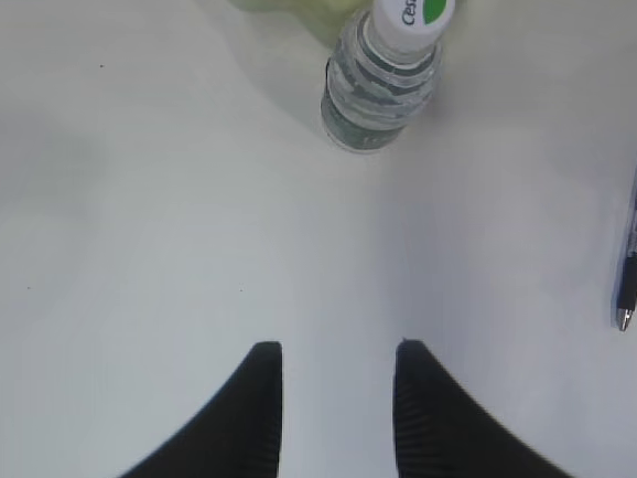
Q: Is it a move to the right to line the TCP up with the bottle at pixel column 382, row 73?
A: Yes.
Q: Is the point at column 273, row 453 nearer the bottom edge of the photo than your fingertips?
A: Yes.
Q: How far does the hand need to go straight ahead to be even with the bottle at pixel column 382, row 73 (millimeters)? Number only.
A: 173
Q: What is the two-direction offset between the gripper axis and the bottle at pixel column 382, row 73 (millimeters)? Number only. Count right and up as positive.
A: 23, 56
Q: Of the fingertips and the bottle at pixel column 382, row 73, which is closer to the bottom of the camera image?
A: The fingertips.
